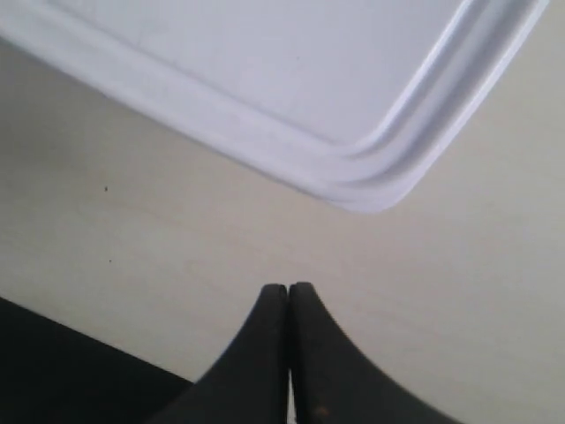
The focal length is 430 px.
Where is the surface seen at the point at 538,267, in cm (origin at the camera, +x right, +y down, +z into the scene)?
(10.2, 2.8, 17.4)

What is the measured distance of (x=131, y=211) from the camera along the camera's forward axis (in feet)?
0.65

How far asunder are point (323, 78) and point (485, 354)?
14.5 cm

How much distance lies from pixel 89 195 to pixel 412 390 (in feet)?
0.56

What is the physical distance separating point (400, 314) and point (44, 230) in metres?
0.17

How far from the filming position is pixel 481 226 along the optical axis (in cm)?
17.4

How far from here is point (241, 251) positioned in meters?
0.19

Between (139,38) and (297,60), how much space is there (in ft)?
0.14

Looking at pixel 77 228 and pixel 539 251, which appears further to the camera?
pixel 77 228

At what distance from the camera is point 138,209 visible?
0.646ft

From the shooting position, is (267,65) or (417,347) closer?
(267,65)

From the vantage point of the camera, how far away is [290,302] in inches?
4.06

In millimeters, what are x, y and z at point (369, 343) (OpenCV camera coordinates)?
(39, 66, 196)

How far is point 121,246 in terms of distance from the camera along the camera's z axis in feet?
0.67

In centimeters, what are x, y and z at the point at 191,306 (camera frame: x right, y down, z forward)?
(-4.3, 5.2, 20.6)

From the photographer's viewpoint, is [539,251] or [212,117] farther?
[539,251]

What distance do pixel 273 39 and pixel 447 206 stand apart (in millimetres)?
101

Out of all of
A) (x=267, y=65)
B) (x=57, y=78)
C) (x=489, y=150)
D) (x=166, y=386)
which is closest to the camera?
(x=267, y=65)

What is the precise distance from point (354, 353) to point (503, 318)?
0.13 m

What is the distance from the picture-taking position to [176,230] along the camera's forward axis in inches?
7.73

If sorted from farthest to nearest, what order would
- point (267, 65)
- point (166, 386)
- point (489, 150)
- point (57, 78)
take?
point (166, 386) > point (57, 78) > point (489, 150) > point (267, 65)

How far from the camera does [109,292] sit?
21.1 centimetres

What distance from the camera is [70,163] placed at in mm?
197
